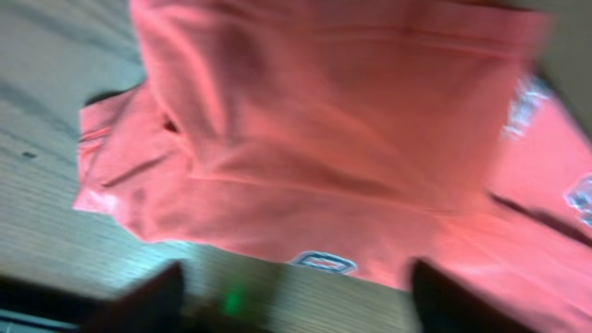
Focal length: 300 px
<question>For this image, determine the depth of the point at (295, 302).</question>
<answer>276 mm</answer>
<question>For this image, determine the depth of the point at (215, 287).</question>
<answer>255 mm</answer>
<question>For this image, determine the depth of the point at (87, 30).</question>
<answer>162 mm</answer>
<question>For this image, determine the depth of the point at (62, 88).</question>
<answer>172 mm</answer>
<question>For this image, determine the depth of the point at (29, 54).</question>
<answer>163 mm</answer>
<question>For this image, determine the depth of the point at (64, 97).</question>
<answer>175 mm</answer>
